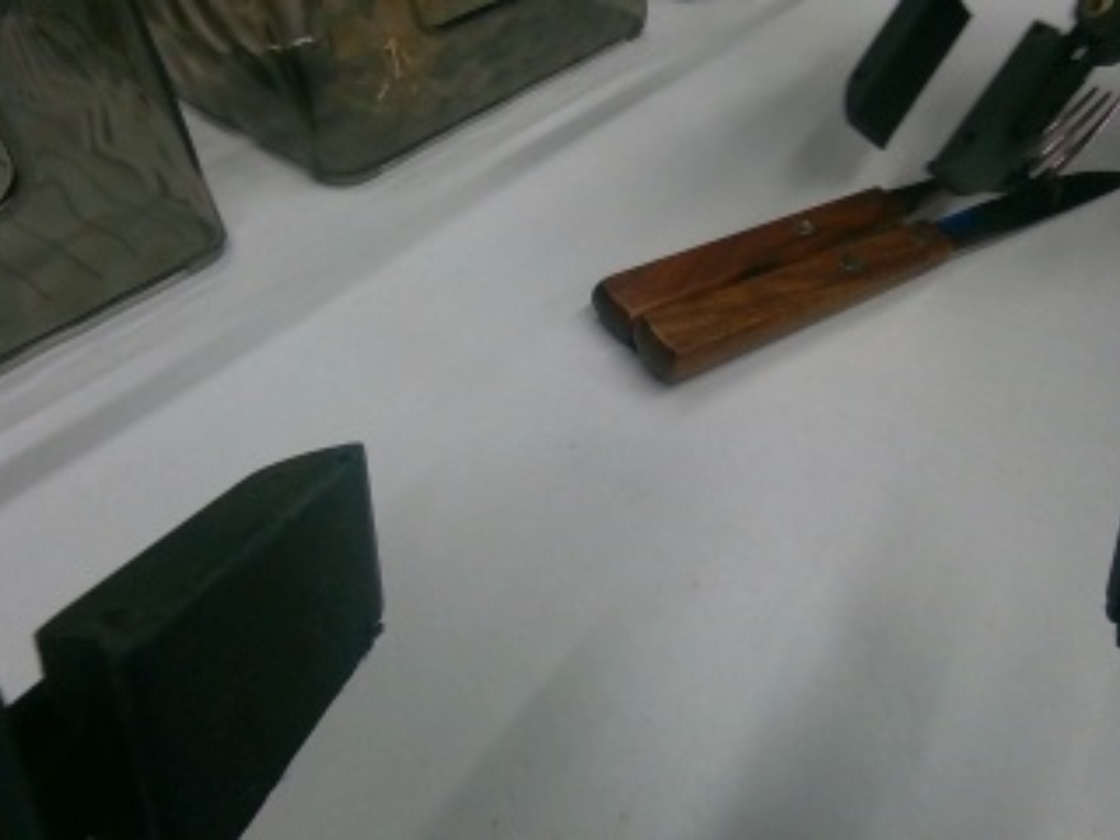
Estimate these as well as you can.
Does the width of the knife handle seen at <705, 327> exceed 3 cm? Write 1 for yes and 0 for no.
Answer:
0
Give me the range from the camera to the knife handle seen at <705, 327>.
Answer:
Roughly 179 mm.
